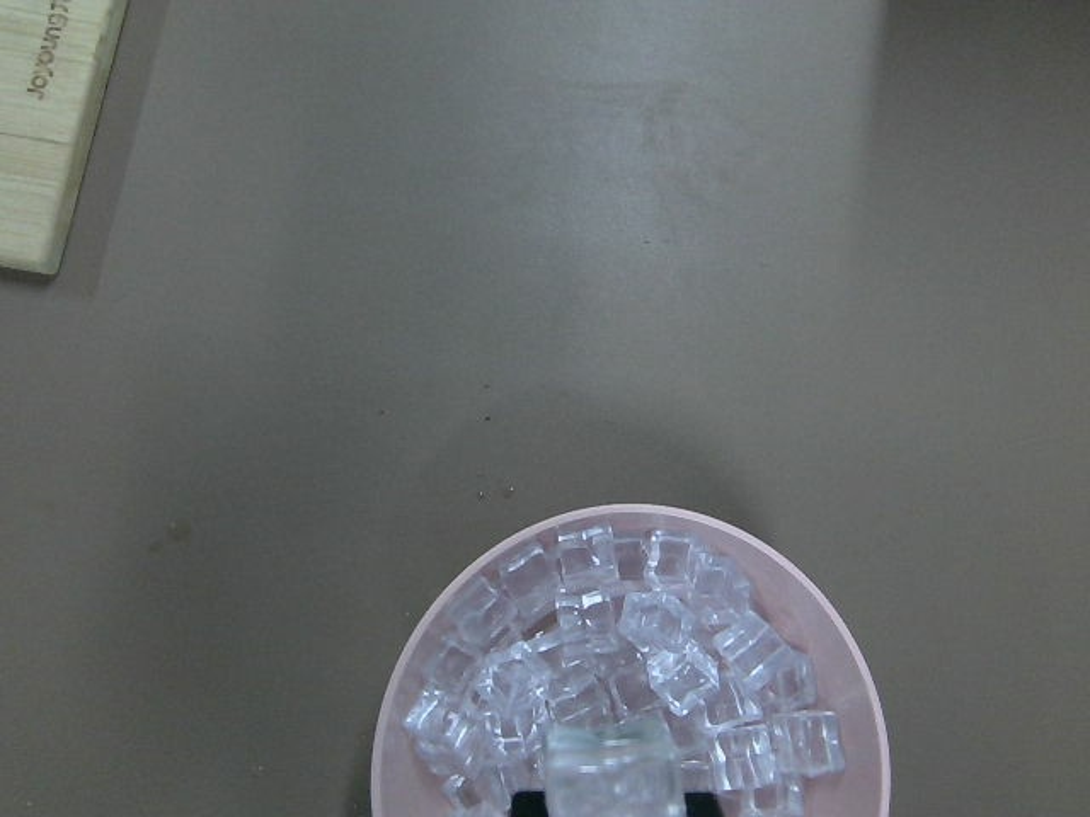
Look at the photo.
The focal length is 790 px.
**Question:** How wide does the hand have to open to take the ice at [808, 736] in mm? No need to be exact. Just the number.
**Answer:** 27

